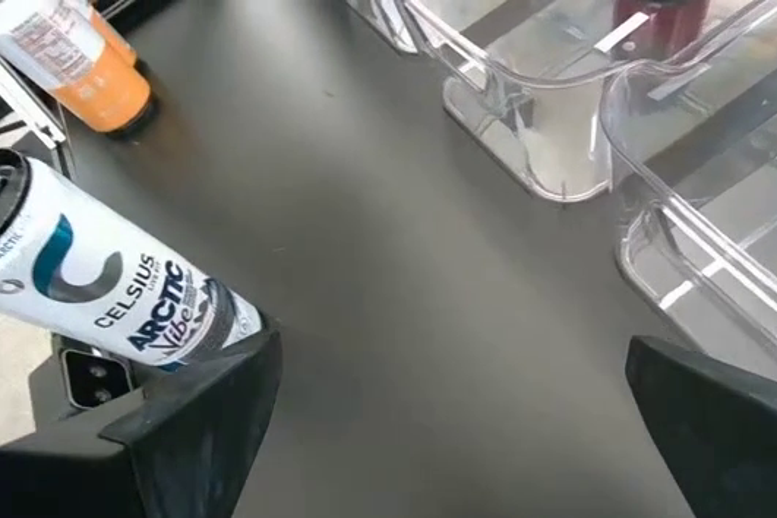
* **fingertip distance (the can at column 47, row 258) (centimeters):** 16
